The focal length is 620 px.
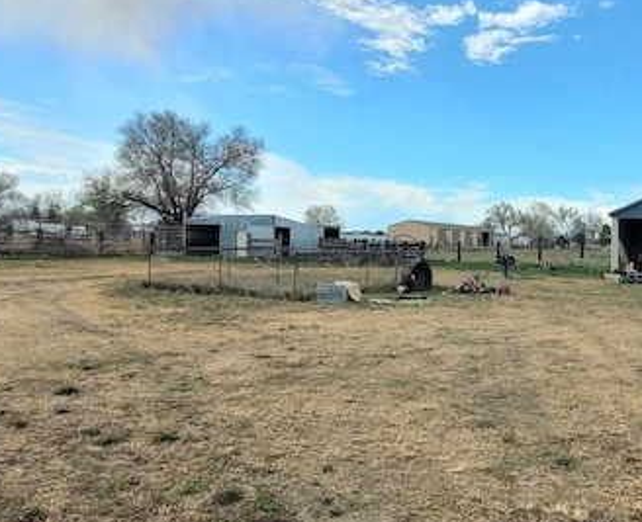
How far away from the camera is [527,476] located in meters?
4.24

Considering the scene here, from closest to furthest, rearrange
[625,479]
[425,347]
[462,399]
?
[625,479] < [462,399] < [425,347]

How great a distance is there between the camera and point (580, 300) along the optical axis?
55.7 feet

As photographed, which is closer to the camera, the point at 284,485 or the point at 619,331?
the point at 284,485

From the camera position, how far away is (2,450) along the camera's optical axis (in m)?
4.94

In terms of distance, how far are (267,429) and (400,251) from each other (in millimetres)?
14273

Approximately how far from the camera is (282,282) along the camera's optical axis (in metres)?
18.2

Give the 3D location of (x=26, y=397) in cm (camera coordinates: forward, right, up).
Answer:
(648, -294, -141)

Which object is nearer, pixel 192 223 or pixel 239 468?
pixel 239 468

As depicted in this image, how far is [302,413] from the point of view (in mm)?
5907

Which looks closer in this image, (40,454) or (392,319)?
(40,454)

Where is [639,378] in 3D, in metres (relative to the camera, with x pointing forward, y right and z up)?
(7.22, 3.94, -1.46)

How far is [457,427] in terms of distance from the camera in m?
5.42

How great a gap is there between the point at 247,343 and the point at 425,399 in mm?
4174

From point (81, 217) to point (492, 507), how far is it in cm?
6630

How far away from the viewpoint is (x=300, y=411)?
5.97 metres

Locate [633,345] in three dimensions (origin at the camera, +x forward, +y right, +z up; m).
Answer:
(9.57, 5.10, -1.38)

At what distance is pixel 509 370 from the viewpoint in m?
7.74

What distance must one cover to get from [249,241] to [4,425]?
120ft

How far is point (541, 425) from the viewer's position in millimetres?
5417

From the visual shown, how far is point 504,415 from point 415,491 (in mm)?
2083

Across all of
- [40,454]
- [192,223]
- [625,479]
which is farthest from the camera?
[192,223]

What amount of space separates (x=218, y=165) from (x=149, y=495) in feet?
185
